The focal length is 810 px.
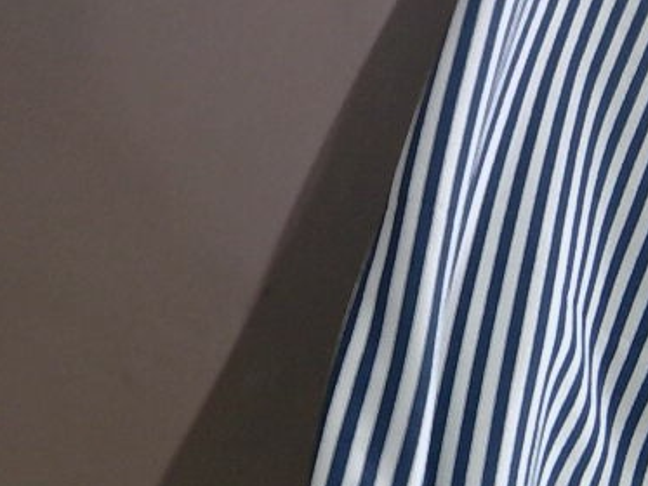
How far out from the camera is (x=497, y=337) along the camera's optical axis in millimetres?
196

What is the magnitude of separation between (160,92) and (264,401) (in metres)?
0.084

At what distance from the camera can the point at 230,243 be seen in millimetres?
207

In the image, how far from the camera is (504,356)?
0.197m

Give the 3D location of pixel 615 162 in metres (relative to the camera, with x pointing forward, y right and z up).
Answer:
(0.228, 0.081, 0.022)

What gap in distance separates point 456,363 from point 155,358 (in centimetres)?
7.5

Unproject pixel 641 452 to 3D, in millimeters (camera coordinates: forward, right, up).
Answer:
(226, 88, -58)

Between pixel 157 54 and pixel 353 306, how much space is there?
0.082 metres

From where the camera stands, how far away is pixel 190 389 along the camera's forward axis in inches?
7.99

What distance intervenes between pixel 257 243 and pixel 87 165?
0.047 m

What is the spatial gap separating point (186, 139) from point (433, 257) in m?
0.070

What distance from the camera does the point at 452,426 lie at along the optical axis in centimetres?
18.7

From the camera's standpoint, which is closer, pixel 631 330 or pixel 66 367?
pixel 66 367

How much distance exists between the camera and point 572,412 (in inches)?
8.58

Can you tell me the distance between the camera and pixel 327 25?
0.214 meters

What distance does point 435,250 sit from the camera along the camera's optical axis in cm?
19.0

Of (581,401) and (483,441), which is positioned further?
(581,401)

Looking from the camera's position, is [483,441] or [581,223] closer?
[483,441]

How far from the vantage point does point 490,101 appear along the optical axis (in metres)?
0.205

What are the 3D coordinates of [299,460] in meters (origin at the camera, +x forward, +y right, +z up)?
(0.205, -0.006, -0.056)

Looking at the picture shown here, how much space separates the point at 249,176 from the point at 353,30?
0.048 meters
